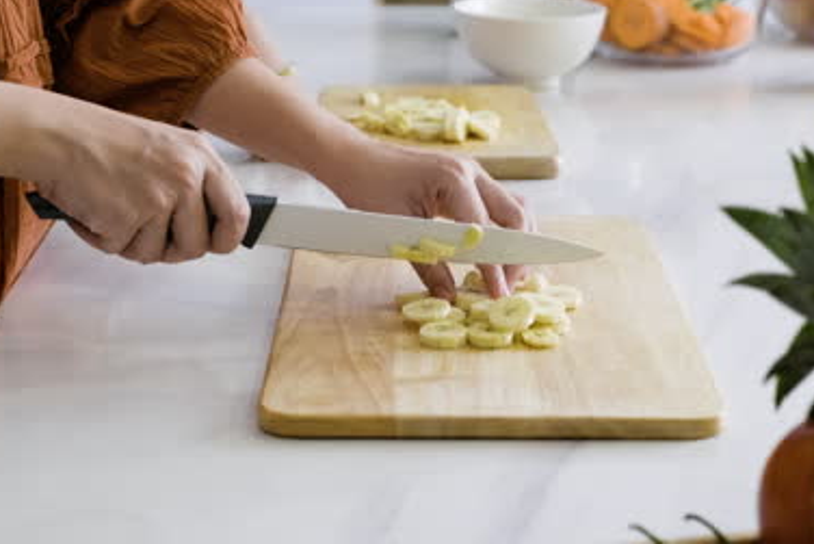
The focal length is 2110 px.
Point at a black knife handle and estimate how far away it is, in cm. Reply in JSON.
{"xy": [250, 235], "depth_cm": 120.1}
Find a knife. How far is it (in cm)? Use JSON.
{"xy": [382, 232], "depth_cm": 121.6}
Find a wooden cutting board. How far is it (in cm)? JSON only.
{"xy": [490, 386], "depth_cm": 113.3}
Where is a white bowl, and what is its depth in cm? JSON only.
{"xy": [529, 35], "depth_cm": 174.2}
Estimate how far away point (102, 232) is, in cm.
115.5
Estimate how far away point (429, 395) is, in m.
1.122
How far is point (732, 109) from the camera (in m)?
1.736
